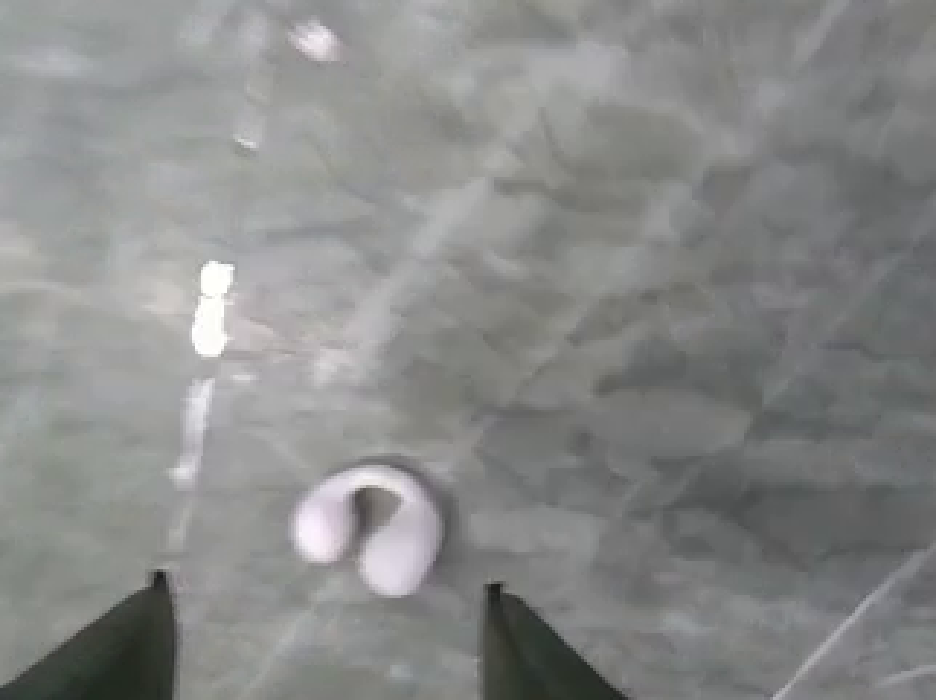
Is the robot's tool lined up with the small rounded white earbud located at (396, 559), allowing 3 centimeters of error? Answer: No.
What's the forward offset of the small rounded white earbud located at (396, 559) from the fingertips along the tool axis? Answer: Looking down the gripper's axis, the fingertips are behind the small rounded white earbud located at (396, 559) by 4.9 centimeters.
